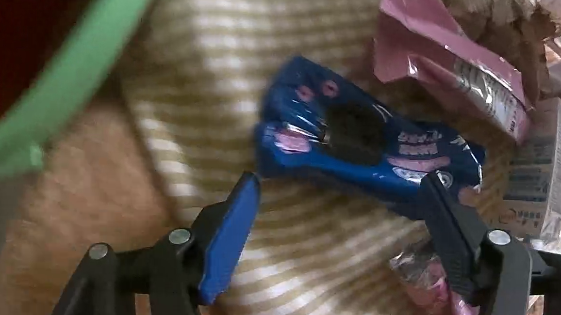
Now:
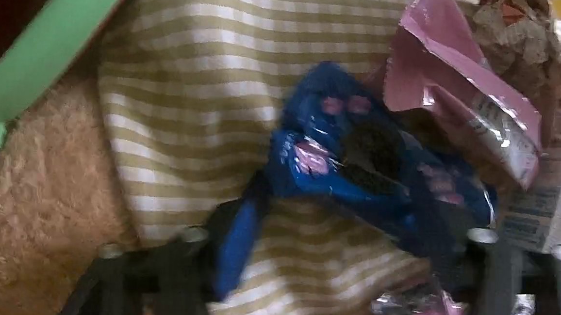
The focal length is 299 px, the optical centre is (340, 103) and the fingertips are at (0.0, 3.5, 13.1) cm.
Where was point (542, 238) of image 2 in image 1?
[545, 184]
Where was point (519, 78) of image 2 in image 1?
[494, 39]
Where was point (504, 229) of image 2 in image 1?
[509, 183]
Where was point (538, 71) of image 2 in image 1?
[511, 30]
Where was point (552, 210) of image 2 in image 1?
[550, 156]
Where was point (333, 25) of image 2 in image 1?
[321, 18]
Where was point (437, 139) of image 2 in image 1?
[426, 101]
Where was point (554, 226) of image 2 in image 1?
[556, 170]
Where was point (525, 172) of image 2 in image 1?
[514, 125]
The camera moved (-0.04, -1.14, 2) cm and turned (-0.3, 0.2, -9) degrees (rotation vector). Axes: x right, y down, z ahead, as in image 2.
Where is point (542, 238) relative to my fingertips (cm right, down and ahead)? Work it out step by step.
Match in image 1: (545, 184)
Lens distortion: too large to triangulate
Depth ≈ 15.3 cm
Right of the camera ≈ 13.7 cm
Down from the camera ≈ 9.2 cm
Offset = (right, down, depth) - fingertips = (13.7, 9.2, 15.3) - (0.0, 3.5, 13.1) = (13.7, 5.7, 2.2) cm
Would closing now pinch that exact spot? no
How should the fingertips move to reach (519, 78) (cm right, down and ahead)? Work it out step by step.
Match in image 1: (494, 39)
Lens distortion: too large to triangulate
Depth ≈ 15.8 cm
Right of the camera ≈ 10.8 cm
Down from the camera ≈ -1.6 cm
Offset = (right, down, depth) - fingertips = (10.8, -1.6, 15.8) - (0.0, 3.5, 13.1) = (10.8, -5.1, 2.7) cm
Would closing now pinch that exact spot? no
